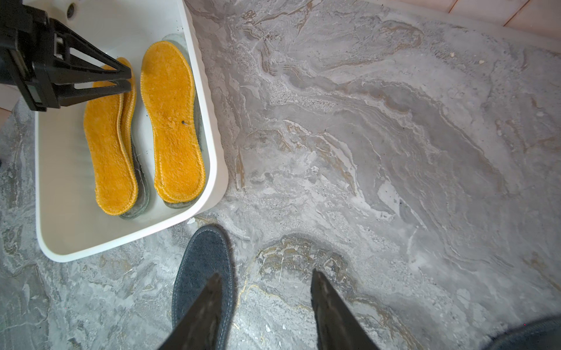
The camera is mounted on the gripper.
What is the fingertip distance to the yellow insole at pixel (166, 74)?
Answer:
That's about 11.7 inches.
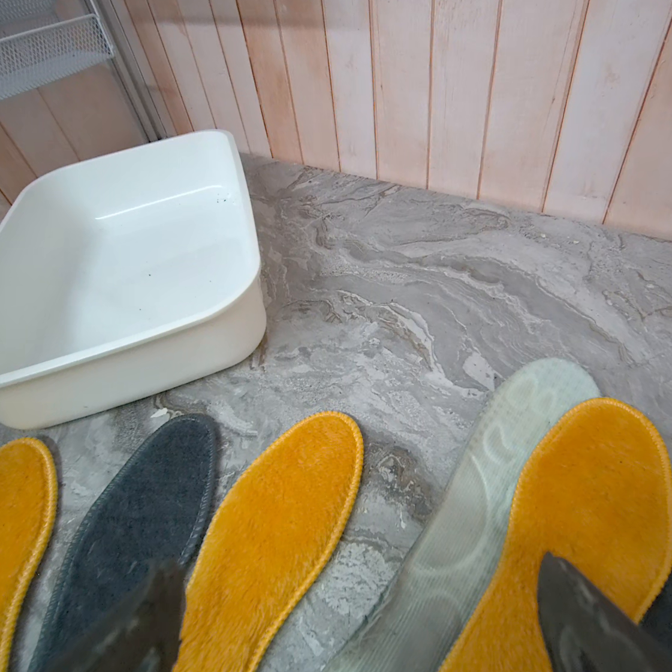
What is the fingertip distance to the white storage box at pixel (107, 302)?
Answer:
That's about 16.9 inches.
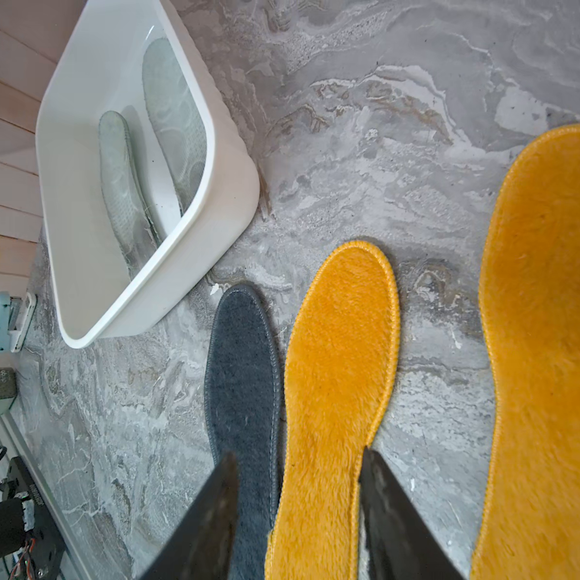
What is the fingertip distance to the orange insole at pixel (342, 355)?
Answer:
That's about 4.9 inches.
